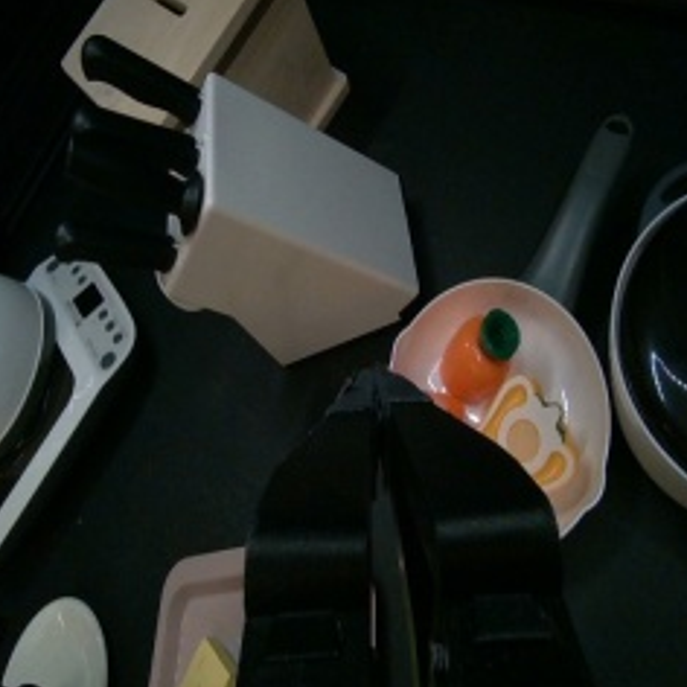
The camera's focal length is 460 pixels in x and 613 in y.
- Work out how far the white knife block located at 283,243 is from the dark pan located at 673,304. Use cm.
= 23.5
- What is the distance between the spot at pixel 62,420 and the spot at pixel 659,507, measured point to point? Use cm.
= 49.2
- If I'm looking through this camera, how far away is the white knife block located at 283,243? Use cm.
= 26.8
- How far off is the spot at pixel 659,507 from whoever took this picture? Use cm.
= 26.7
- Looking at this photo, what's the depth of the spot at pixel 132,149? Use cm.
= 23.1
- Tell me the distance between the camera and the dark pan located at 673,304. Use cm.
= 26.8
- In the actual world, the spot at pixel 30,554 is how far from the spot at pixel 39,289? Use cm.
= 20.9
